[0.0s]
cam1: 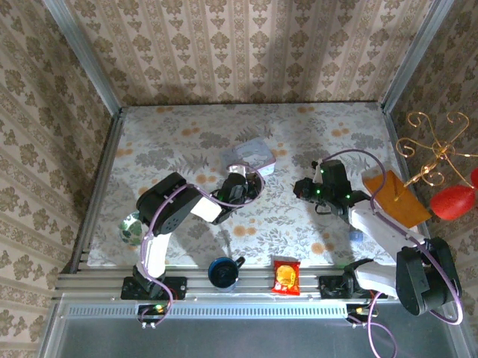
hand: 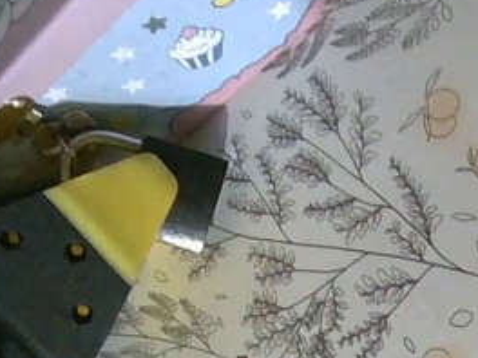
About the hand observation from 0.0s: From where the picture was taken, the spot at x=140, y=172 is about 210 mm away.
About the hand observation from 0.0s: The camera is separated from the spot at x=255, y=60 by 230 mm.
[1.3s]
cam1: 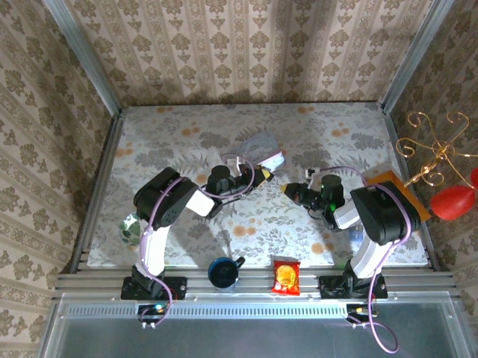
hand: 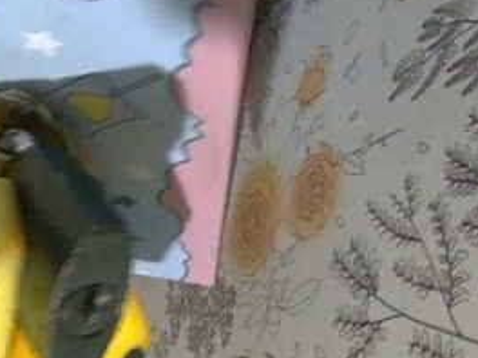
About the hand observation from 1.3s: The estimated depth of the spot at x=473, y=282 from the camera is 143 mm.
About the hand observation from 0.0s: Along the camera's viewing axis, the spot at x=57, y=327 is 180 mm out.
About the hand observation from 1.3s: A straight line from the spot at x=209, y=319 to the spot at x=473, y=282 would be 147 mm long.
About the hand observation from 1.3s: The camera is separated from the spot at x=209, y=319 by 273 mm.
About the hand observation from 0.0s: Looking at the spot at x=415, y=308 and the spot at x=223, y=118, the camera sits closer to the spot at x=415, y=308.
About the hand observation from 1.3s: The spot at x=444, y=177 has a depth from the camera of 159 mm.
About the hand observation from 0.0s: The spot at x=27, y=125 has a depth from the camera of 211 mm.
